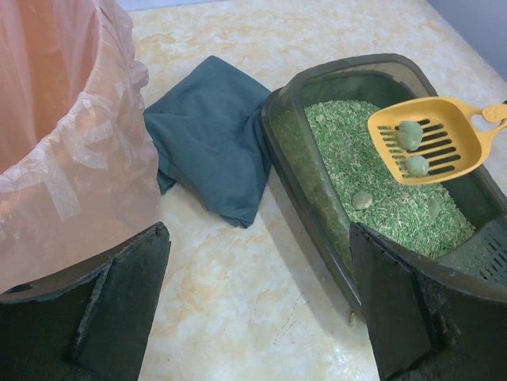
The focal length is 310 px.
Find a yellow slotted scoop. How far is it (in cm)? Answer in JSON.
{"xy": [455, 148], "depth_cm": 34.7}
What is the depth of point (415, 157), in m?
0.341
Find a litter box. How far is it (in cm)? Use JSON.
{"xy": [381, 79], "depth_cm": 46.4}
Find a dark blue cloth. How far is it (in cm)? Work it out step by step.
Pixel: (203, 126)
Endpoints: (150, 107), (270, 162)
Size in pixels = √((270 - 150)² + (162 - 107)²) = 132 px
Physical size ≈ 17.4 cm
Distance = focal length · physical size / size in pixels = 310 · 17.4 / 132 = 40.9 cm
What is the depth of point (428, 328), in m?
0.078
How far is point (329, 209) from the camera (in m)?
0.332
